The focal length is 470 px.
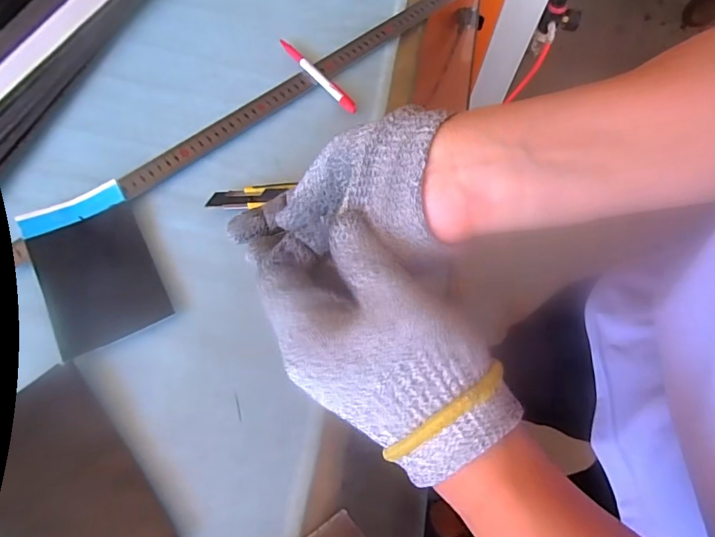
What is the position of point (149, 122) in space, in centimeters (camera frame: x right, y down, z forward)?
(-23.2, -16.3, 52.7)

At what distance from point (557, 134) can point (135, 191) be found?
1.376ft

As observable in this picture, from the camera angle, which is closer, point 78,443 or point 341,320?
point 341,320

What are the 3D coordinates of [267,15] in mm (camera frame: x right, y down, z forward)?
(-116, -325, 605)

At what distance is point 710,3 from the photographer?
5.696 feet

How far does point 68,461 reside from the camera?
1.236 ft

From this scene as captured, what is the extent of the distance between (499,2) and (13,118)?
83.0 centimetres

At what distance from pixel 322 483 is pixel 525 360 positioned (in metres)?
0.38

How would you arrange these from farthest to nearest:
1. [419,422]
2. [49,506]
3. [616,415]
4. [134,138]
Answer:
[134,138] > [49,506] > [616,415] > [419,422]

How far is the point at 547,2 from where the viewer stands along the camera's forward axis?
0.90 m

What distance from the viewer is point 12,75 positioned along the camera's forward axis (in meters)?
0.53

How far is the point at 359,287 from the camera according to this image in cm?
19.9

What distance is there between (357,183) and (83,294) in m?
0.33

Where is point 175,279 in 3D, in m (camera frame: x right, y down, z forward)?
(-0.171, 0.010, 0.442)

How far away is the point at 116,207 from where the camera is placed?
467mm

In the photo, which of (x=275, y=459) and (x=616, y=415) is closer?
(x=616, y=415)

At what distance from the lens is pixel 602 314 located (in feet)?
1.19

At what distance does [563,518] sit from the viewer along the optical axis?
0.17 m

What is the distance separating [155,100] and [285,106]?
0.15m

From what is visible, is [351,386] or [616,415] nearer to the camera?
[351,386]

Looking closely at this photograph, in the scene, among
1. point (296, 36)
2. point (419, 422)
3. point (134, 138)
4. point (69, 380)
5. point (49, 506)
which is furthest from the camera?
point (296, 36)

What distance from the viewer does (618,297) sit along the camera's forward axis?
361mm

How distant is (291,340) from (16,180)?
1.492 feet
